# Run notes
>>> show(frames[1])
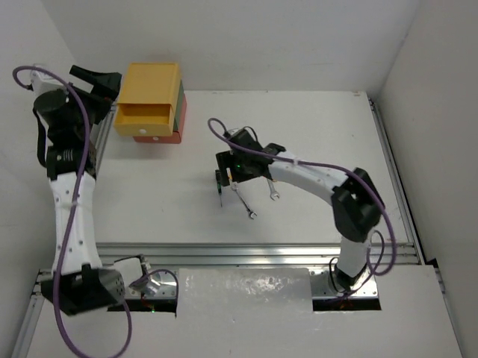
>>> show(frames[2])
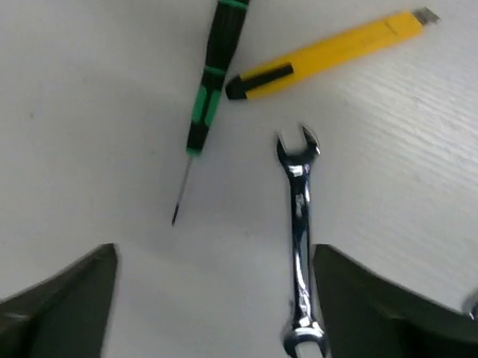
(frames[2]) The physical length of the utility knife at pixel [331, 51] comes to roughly 11.2 cm.
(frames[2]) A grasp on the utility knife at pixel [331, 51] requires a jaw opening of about 1.5 cm.
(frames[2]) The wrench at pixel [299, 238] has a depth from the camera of 25.1 cm.
